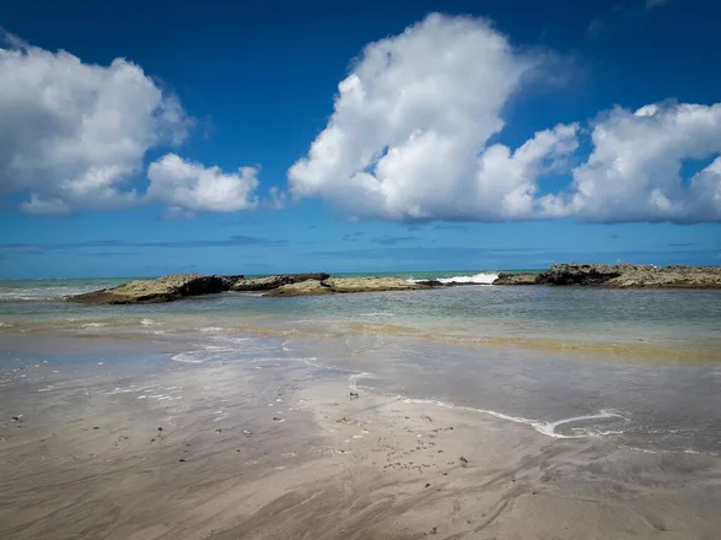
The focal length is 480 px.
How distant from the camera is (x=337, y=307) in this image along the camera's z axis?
32.3 m

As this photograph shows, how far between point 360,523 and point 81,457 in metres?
3.84

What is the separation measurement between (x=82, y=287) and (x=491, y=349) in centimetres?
7236

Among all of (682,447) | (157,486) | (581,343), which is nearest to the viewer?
(157,486)

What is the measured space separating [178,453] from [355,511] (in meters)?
2.70

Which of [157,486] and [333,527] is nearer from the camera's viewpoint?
[333,527]

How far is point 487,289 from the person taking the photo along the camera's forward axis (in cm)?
5126

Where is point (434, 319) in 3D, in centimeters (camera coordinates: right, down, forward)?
(355, 241, 2309)

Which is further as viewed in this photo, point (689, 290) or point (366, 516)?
point (689, 290)

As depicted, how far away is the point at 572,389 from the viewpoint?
9.24 meters

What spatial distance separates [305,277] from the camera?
186ft

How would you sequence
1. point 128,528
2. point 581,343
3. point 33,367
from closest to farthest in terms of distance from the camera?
point 128,528 < point 33,367 < point 581,343

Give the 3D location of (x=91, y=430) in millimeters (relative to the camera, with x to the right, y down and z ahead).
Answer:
(-3943, 2354, 7027)

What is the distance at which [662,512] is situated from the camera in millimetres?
4546

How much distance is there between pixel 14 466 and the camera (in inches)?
224

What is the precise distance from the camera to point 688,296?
3319 centimetres

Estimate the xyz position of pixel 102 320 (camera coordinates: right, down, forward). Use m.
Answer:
(-13.75, 2.73, 25.55)

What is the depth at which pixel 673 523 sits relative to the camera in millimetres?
4354

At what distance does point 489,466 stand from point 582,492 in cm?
104

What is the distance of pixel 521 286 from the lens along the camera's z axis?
175 feet

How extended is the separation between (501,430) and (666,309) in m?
22.8

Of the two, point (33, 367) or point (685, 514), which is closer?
point (685, 514)

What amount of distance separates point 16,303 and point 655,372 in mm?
48671
